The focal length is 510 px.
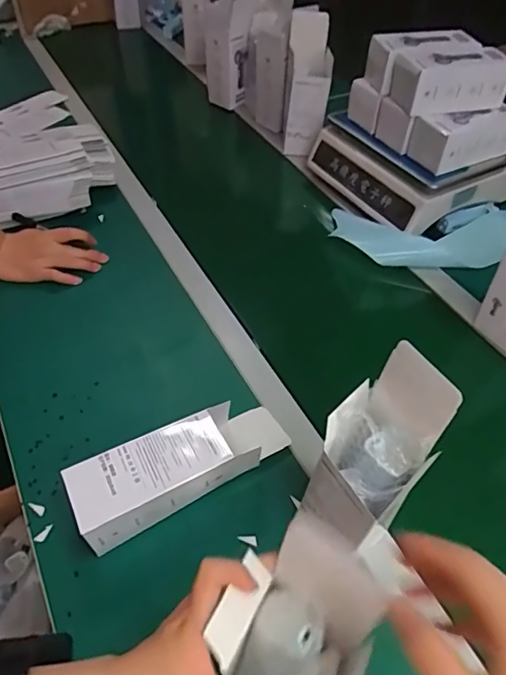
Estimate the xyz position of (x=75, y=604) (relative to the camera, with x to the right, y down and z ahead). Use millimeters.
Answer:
(-173, 260, 507)

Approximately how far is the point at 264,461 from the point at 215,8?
1062mm

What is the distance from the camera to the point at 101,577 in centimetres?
53.1

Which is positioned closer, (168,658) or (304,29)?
(168,658)

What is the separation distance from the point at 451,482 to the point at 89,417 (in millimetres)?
626

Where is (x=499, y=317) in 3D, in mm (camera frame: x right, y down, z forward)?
(339, -28, 711)

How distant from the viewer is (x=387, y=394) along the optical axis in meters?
0.447

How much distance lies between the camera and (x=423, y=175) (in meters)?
0.828

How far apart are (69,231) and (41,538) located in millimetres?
455

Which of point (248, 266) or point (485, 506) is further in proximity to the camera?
point (248, 266)

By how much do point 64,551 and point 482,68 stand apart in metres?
0.867

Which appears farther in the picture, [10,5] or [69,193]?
[10,5]

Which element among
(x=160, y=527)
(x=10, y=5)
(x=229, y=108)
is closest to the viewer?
(x=160, y=527)

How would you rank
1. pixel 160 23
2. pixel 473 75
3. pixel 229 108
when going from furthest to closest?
pixel 160 23 → pixel 229 108 → pixel 473 75

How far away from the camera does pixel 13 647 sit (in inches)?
15.25

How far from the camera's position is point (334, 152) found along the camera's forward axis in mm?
942

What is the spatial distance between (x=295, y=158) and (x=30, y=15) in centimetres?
91.4

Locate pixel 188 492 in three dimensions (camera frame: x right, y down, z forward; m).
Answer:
(-0.067, 0.158, 0.530)

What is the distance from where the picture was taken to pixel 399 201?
0.857 metres

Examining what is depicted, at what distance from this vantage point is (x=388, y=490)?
437mm

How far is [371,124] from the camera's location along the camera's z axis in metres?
0.874

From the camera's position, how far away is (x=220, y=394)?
66.2 cm

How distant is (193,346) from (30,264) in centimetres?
29.7
